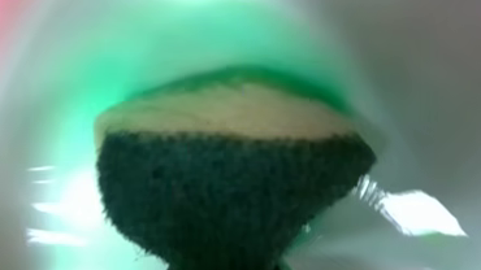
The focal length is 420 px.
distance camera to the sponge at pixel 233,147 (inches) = 2.6
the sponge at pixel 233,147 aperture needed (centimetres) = 3.8
